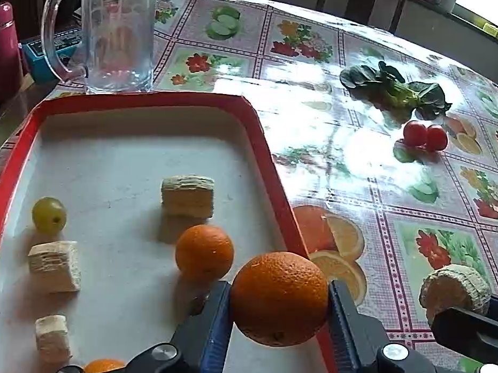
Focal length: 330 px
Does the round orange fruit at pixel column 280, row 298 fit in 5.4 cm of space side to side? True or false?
true
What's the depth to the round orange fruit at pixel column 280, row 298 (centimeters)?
That's 10.2 cm.
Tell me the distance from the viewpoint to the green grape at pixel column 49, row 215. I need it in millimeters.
The camera is 178 mm from the green grape at pixel column 49, row 215.
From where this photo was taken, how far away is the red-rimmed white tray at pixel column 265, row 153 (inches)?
The depth is 10.2 in.
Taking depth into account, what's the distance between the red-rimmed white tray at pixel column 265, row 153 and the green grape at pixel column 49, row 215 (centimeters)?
roughly 16.8 cm
